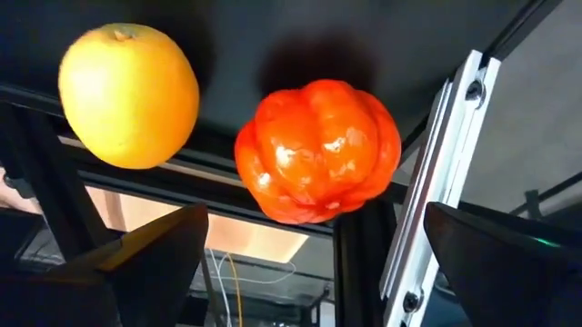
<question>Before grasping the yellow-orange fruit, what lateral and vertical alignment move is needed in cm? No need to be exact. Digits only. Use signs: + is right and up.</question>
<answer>(-8, 4)</answer>
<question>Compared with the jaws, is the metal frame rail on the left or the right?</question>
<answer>right</answer>
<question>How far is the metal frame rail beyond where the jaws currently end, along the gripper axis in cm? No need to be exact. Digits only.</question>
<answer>4</answer>
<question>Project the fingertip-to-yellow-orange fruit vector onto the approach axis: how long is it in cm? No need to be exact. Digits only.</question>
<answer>3</answer>
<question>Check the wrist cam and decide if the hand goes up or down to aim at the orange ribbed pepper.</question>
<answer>up</answer>
